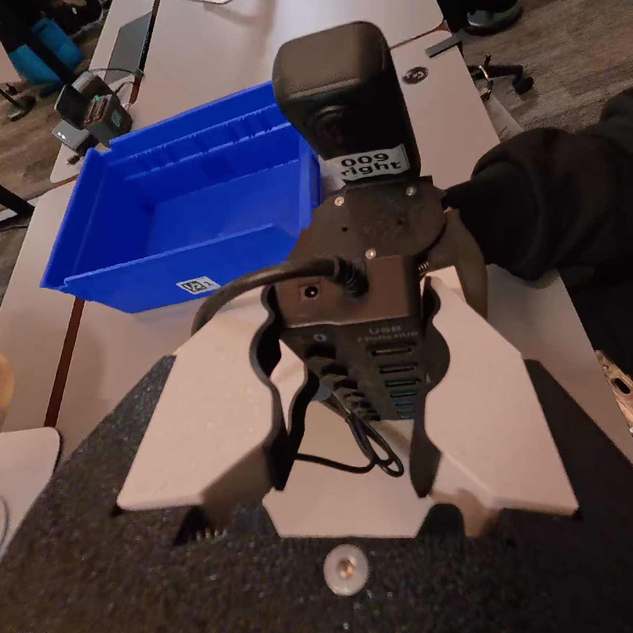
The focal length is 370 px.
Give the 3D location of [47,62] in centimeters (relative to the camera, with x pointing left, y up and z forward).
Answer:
(180.8, 173.1, 269.6)

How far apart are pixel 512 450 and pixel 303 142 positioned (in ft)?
1.423

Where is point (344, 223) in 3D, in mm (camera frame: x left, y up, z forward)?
(-16, 51, 200)

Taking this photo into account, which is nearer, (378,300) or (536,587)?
(536,587)

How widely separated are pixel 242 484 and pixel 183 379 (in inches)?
1.22

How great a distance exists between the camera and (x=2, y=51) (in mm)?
2645

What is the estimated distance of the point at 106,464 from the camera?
0.071 m

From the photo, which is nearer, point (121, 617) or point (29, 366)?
point (121, 617)

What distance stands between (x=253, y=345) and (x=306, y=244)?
0.119 m

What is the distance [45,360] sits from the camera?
534 mm

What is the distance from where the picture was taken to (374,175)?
195 millimetres

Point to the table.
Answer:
[214, 32]

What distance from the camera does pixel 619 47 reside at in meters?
1.236

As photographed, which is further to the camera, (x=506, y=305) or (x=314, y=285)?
(x=506, y=305)

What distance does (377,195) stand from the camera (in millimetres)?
200

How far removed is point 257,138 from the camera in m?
0.481

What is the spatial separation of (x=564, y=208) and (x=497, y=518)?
27.5 cm

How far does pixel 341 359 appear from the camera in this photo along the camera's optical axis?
12.5cm
